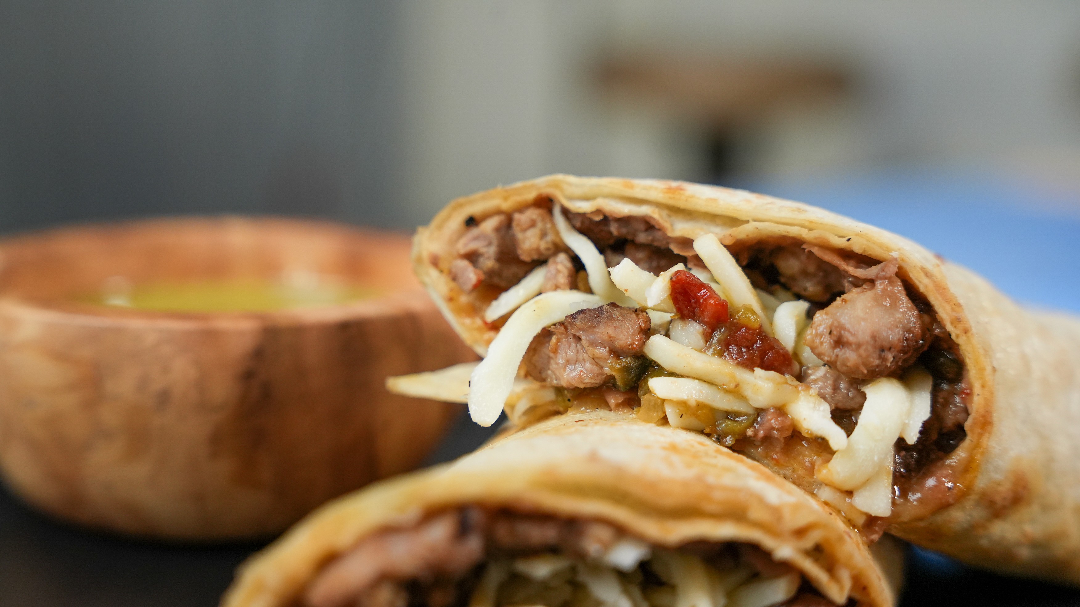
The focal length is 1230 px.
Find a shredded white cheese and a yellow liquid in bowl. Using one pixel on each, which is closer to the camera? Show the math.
Shredded white cheese: at (751, 387), depth ≈ 16.9 cm
Yellow liquid in bowl: at (231, 295), depth ≈ 25.6 cm
Comparison: 16.9 < 25.6
Answer: shredded white cheese
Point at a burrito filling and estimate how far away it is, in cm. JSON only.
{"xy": [722, 348], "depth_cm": 17.4}
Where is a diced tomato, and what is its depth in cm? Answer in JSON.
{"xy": [756, 349], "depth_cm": 17.2}
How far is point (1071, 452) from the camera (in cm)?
18.6
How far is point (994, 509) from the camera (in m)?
0.18
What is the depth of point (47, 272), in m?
0.24
